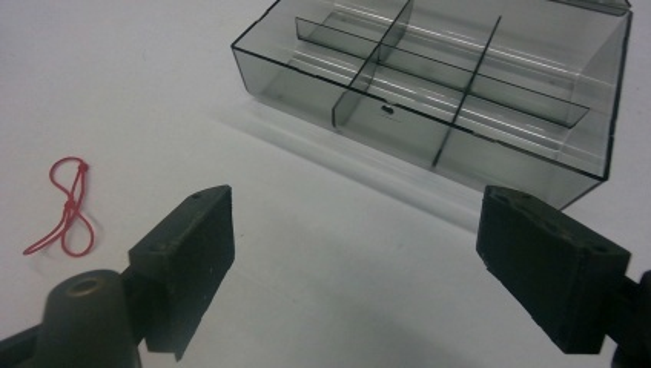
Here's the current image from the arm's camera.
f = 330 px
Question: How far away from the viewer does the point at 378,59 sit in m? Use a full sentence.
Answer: The camera is separated from the point at 378,59 by 0.216 meters.

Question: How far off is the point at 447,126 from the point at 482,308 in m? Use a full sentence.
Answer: The distance separating the point at 482,308 and the point at 447,126 is roughly 0.083 meters.

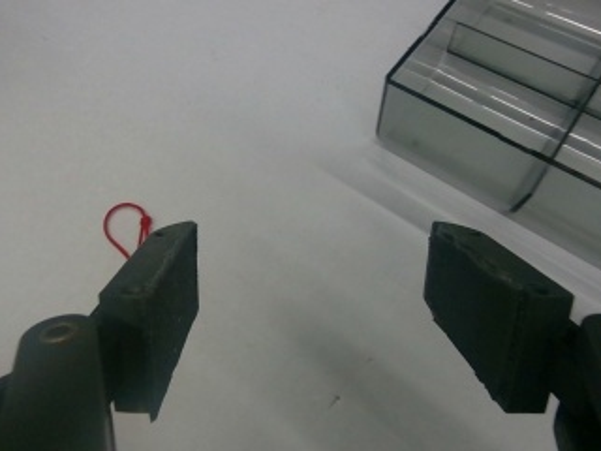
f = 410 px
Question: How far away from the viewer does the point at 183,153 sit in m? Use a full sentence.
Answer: The camera is separated from the point at 183,153 by 0.188 meters.

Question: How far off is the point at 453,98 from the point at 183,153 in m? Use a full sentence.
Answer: The distance separating the point at 183,153 and the point at 453,98 is roughly 0.128 meters.

